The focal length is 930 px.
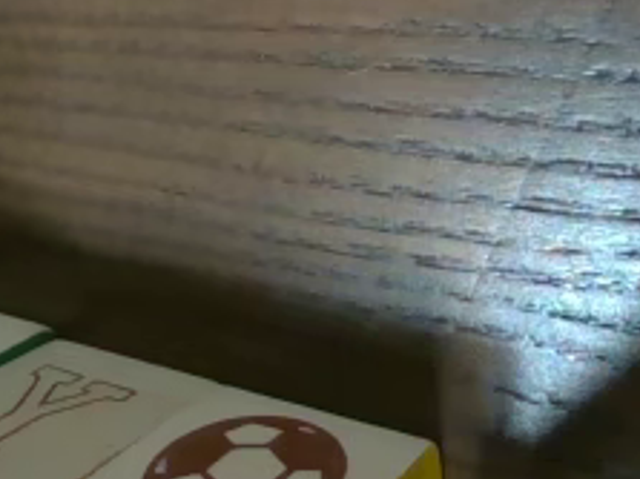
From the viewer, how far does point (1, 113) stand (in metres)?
0.122

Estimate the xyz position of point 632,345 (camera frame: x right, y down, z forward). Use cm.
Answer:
(2.8, 1.0, 8.1)

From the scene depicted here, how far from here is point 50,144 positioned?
4.66 inches

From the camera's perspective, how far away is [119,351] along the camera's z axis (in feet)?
0.412

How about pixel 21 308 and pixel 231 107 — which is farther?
pixel 21 308

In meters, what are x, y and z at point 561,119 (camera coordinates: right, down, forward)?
(0.021, -0.010, 0.078)

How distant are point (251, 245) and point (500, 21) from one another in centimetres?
3.9

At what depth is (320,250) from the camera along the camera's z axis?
9.9cm

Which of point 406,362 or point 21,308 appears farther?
point 21,308

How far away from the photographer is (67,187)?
0.119 metres

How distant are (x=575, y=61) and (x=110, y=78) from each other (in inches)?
2.15

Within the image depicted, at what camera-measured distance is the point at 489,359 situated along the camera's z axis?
0.300ft

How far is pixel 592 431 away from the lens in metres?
0.087

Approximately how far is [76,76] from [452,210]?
4.9 cm

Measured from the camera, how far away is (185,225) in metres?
0.110

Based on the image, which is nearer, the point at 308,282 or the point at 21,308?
the point at 308,282

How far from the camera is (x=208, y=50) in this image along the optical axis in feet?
0.324

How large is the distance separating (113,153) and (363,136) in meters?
0.035

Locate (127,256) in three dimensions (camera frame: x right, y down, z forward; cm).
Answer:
(-2.3, 0.2, 11.8)

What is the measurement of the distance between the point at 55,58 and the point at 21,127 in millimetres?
12

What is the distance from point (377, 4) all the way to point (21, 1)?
4.8 centimetres
